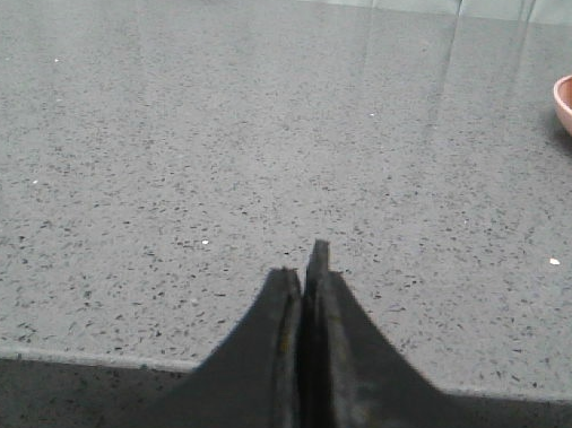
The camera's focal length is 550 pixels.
Q1. So how far away from us is point column 232, row 289 in this picture, in cm? Use a full sentence.
A1. Along the camera's viewing axis, point column 232, row 289 is 22.4 centimetres out.

Q2. farther from camera: point column 321, row 309 or point column 215, row 1? Use a full sentence.
A2. Seen from the camera, of point column 321, row 309 and point column 215, row 1 the further one is point column 215, row 1.

Q3. Please compute the straight-line distance between point column 508, row 415 and point column 19, row 78. Use cm. Use a full sentence.
A3. The distance separating point column 508, row 415 and point column 19, row 78 is roughly 38.4 centimetres.

Q4. How far does point column 19, row 78 lie from the point of view of this shot, in cm? Use a full sentence.
A4. From where the picture was taken, point column 19, row 78 is about 40.9 centimetres away.

Q5. What distance separates point column 508, row 415 from the camera, in cm? Use a full sentence.
A5. The camera is separated from point column 508, row 415 by 18.7 centimetres.

Q6. Compared with point column 496, row 173, is point column 113, row 103 closer to the camera? Return a boolean.
A6. False

